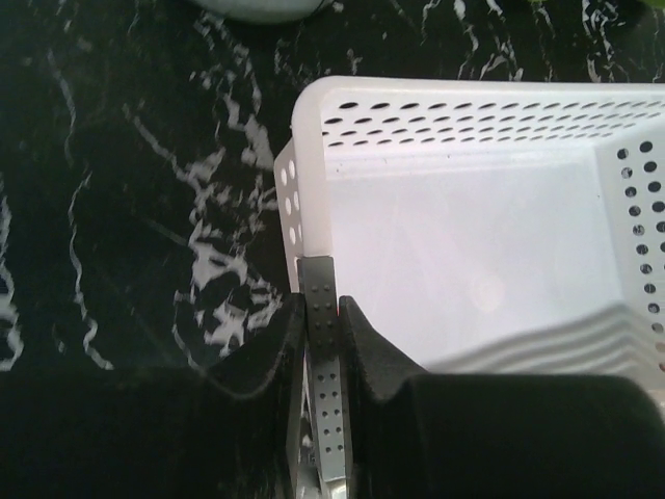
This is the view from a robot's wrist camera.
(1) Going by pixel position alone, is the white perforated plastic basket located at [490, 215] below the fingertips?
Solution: No.
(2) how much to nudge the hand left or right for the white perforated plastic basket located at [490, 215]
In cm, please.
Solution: It's 11.1 cm right.
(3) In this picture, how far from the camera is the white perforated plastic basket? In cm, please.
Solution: Approximately 27.2 cm.
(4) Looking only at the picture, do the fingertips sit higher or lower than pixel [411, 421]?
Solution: The fingertips are higher in the picture.
